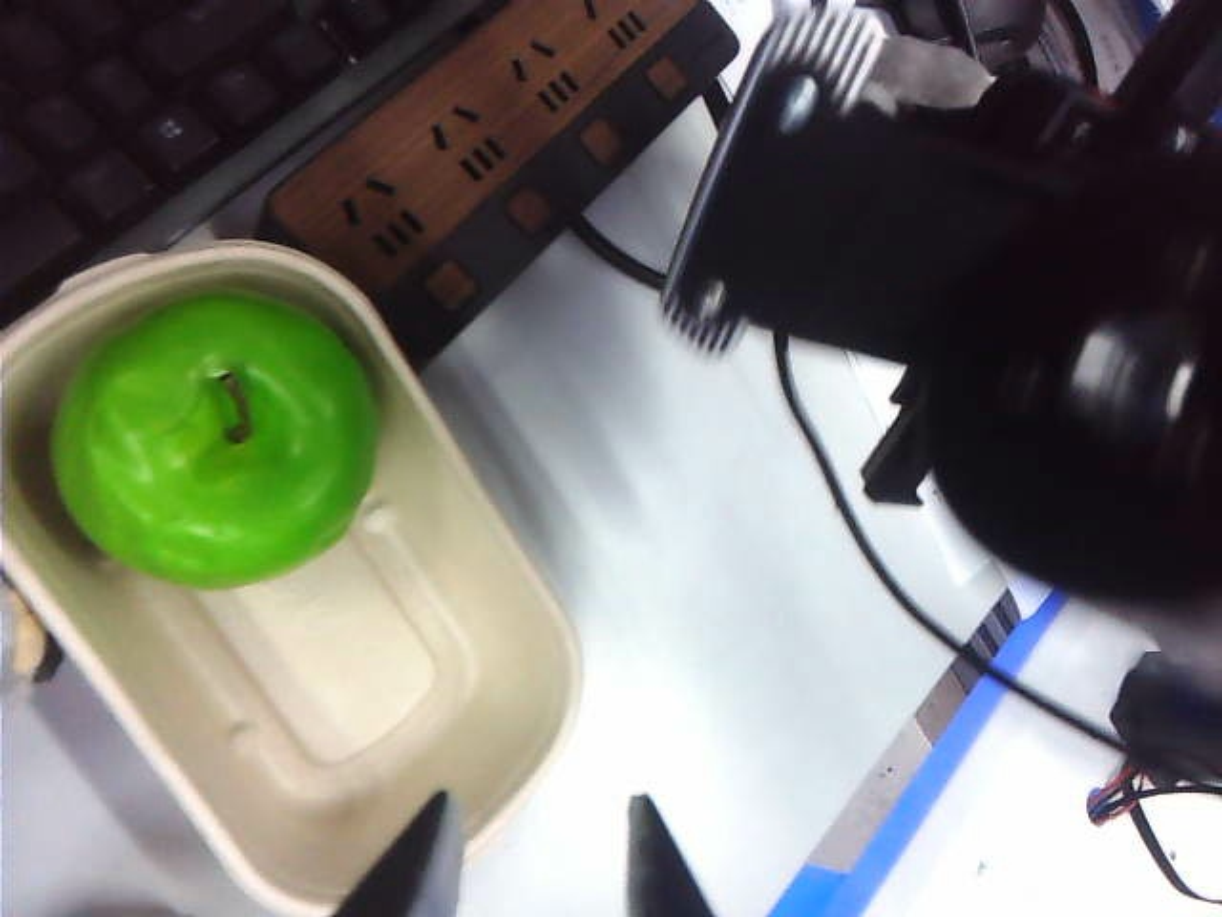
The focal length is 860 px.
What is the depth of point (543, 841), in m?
0.32
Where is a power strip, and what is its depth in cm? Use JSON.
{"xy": [434, 201], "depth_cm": 29.0}
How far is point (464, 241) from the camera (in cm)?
29.4
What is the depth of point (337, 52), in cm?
27.6
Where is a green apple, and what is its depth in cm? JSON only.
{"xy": [214, 438], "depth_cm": 21.8}
